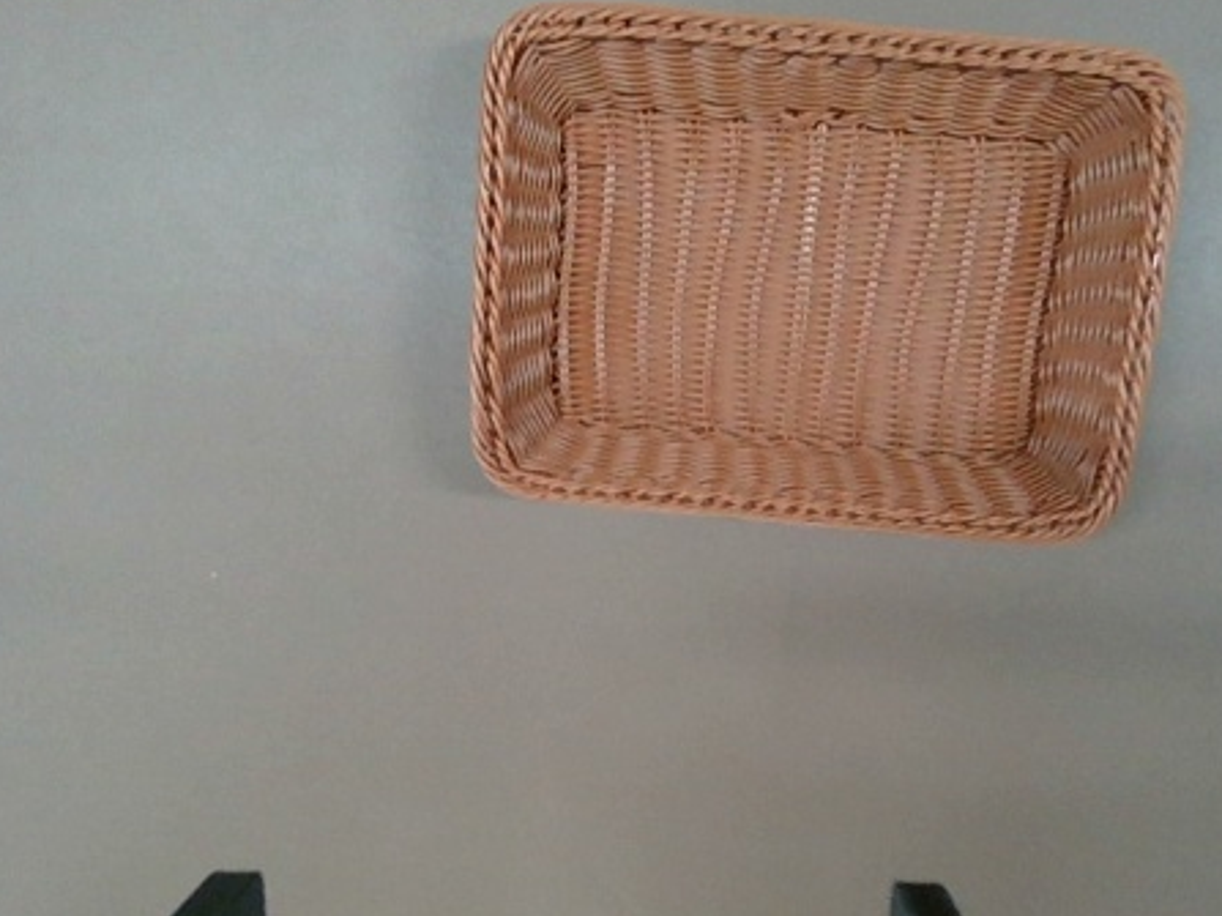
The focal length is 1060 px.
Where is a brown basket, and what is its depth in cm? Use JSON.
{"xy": [816, 269], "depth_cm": 59.0}
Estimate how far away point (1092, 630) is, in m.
0.633
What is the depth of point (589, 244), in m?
0.590
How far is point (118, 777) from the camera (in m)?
0.670
